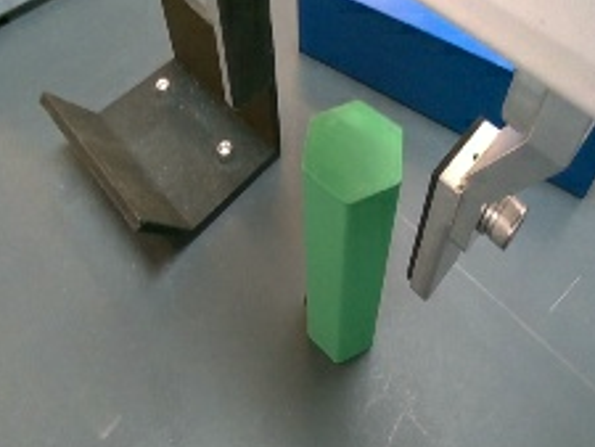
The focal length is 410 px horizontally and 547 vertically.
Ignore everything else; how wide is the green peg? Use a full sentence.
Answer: The real-world width of the green peg is close to 34 millimeters.
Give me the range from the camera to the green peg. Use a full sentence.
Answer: The camera is separated from the green peg by 152 millimeters.
